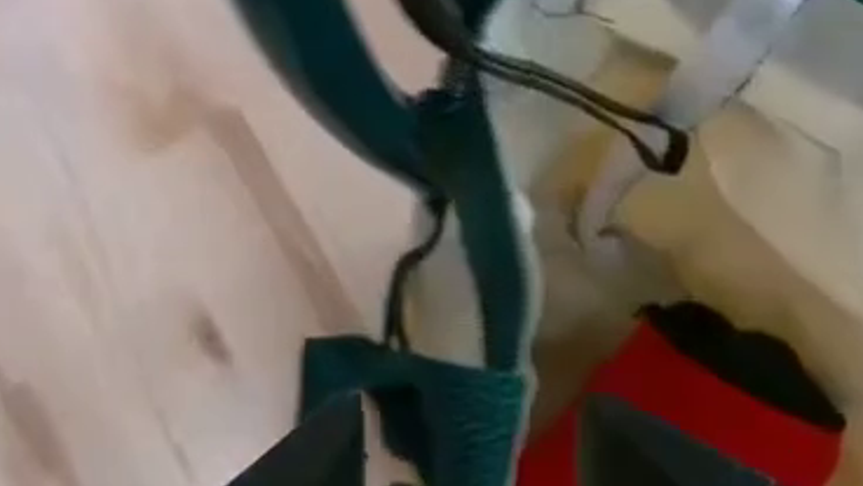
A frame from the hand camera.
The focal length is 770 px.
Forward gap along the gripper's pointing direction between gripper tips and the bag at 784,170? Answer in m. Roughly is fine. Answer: ~0.06 meters.
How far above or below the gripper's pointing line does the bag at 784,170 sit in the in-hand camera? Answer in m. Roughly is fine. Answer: 0.03 meters up.
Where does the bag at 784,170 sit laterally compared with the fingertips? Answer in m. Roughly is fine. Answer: 0.07 meters to the right.
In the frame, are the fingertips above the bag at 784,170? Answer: No.
